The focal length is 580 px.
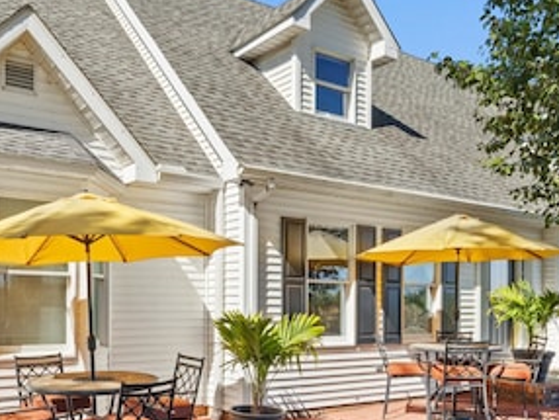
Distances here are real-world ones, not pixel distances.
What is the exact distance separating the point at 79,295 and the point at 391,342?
229 inches

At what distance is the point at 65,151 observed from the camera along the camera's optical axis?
7.27 meters

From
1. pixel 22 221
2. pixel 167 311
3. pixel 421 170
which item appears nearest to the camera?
pixel 22 221

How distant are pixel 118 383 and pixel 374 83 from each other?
38.1ft

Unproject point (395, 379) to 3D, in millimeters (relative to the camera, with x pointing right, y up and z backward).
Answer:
(2110, -3158, -10601)

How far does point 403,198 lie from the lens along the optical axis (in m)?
10.7

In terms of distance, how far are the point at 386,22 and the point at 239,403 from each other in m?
7.69

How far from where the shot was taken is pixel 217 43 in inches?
477

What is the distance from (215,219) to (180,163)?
1056 millimetres

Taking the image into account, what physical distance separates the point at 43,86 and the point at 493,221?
29.4ft

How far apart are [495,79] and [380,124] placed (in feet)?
20.3

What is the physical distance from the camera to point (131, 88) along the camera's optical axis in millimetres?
9944

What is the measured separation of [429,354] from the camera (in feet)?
26.6

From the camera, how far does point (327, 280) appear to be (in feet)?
32.3

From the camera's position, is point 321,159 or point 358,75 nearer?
point 321,159

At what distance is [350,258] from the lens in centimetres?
1014

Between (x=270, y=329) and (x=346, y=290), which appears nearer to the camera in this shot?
(x=270, y=329)

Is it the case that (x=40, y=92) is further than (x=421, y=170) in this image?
No

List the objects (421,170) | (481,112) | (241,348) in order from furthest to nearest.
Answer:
1. (481,112)
2. (421,170)
3. (241,348)

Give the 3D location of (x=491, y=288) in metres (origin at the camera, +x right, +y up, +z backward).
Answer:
(4.25, -1.67, -12.25)

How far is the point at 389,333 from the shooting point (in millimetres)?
10547

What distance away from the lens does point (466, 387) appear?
866 centimetres

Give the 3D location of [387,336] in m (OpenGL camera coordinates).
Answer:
(1.92, -2.33, -10.49)
